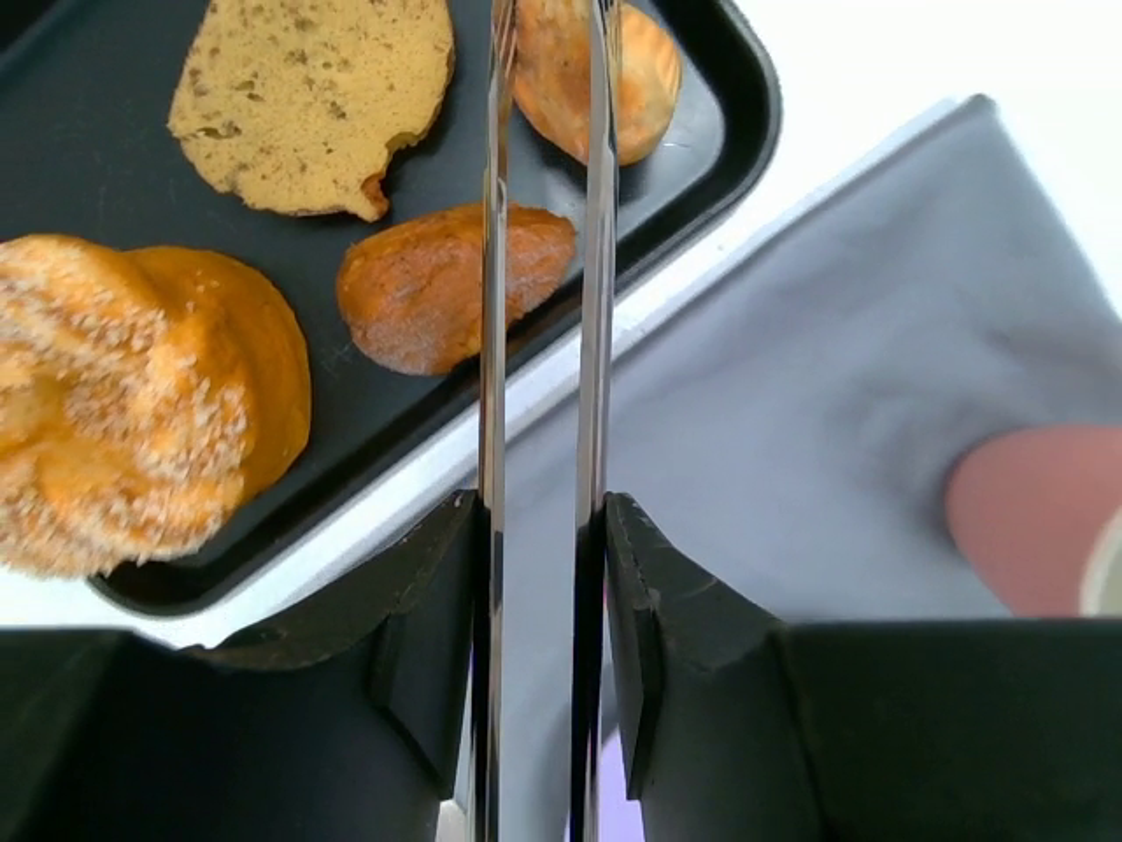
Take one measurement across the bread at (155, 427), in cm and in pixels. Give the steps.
Actual size ≈ 10.8 cm
Endpoints: (155, 248), (155, 558)
Size in the image = 558 − 248 = 310 px
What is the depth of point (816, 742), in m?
0.038
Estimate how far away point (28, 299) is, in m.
0.203
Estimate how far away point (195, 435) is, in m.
0.216
